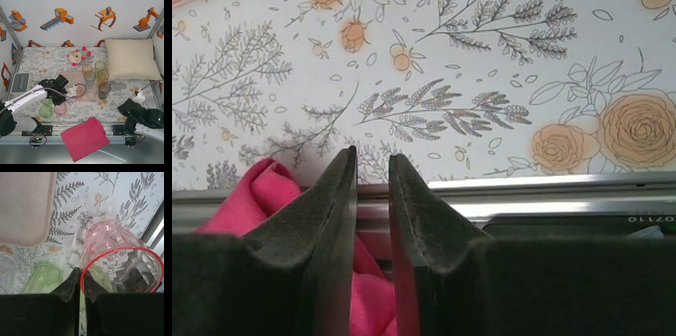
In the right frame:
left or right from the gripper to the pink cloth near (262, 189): left
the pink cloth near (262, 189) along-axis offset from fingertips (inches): 3.0
